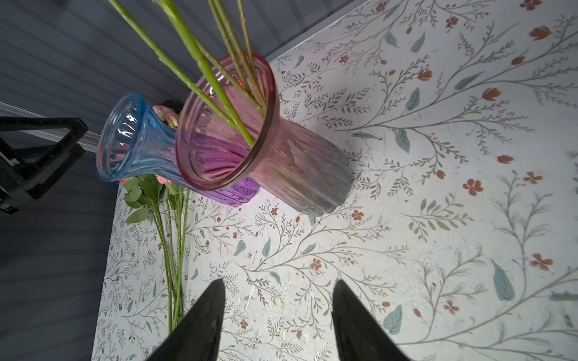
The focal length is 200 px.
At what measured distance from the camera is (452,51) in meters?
0.265

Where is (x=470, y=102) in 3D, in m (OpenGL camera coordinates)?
(0.233, 0.083, -0.244)

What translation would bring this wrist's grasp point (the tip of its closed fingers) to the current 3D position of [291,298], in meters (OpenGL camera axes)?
(0.021, -0.123, -0.212)

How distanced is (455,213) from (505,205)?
0.041 m

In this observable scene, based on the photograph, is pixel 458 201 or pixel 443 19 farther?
pixel 443 19

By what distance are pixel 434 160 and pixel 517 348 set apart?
0.180 metres

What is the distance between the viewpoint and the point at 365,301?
25.5 centimetres

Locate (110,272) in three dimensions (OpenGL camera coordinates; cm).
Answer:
(-50.5, -27.2, -60.9)

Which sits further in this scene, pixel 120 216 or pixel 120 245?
pixel 120 216

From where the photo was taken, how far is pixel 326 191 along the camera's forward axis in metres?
0.241

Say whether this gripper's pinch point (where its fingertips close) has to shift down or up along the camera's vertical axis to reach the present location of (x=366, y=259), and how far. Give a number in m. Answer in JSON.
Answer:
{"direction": "down", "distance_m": 0.052}

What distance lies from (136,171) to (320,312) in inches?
11.35

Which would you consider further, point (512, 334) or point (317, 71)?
point (317, 71)

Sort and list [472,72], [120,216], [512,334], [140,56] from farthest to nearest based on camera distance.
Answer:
1. [120,216]
2. [140,56]
3. [472,72]
4. [512,334]

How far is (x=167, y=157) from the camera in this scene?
0.248m

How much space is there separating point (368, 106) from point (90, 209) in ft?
2.867

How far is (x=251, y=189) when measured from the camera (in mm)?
362

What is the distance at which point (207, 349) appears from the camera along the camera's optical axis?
3.04 inches

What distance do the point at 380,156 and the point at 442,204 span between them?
0.089 metres

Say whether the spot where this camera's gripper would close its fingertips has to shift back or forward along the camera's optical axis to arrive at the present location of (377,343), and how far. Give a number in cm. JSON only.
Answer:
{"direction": "back", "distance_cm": 3.5}

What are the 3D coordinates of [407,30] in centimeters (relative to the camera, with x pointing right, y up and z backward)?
(19.4, 20.4, -30.3)

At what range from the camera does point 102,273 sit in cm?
66.5

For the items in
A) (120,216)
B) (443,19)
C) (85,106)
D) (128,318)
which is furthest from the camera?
(120,216)

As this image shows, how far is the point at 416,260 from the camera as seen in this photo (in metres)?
0.238

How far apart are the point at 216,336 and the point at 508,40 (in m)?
0.396

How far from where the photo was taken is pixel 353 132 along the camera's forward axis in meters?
0.312

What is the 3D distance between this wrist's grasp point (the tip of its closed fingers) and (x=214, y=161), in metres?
0.113
